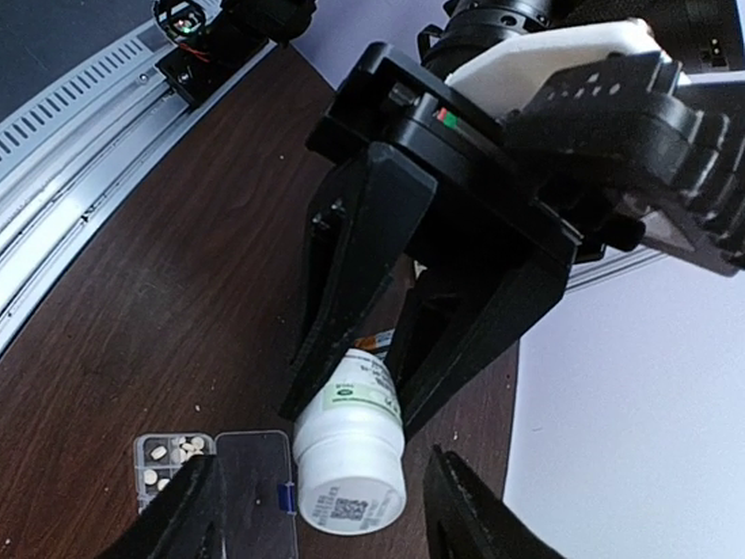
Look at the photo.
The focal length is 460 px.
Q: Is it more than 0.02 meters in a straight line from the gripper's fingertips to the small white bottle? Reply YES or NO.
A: NO
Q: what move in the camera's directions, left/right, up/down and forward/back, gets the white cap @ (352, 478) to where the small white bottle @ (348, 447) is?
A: left by 0.001 meters, up by 0.004 meters, forward by 0.007 meters
